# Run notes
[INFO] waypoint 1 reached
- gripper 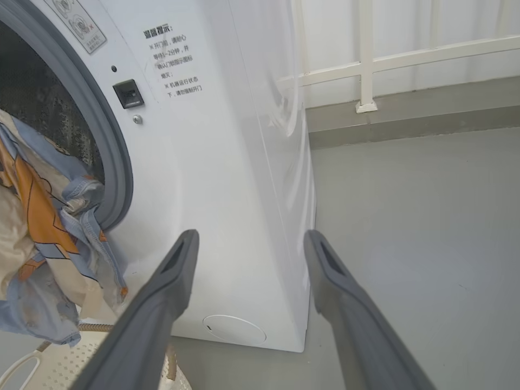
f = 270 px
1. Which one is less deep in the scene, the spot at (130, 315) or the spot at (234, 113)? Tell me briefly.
Going with the spot at (130, 315).
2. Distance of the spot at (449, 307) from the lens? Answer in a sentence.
It's about 18.0 inches away.
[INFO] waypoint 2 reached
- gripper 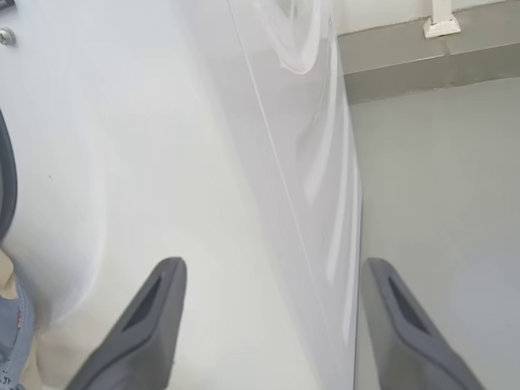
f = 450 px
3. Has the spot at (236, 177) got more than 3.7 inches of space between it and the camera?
Yep
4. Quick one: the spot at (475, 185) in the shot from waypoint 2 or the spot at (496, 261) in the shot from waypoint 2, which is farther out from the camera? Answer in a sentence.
My answer is the spot at (475, 185) in the shot from waypoint 2.
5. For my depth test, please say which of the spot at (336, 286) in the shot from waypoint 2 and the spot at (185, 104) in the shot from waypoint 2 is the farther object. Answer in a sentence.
That would be the spot at (336, 286) in the shot from waypoint 2.
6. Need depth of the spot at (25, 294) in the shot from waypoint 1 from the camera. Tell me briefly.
Roughly 11.2 inches from the viewpoint.
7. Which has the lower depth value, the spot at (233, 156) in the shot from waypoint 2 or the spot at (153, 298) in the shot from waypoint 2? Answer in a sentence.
The spot at (153, 298) in the shot from waypoint 2 is nearer.
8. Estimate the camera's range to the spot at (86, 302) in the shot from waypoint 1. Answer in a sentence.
I'd say 13.1 inches.
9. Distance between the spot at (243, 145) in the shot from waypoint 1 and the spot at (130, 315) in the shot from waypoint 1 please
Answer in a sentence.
I get 6.5 inches.
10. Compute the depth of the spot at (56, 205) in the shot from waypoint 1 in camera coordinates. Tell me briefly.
Estimated at 12.4 inches.
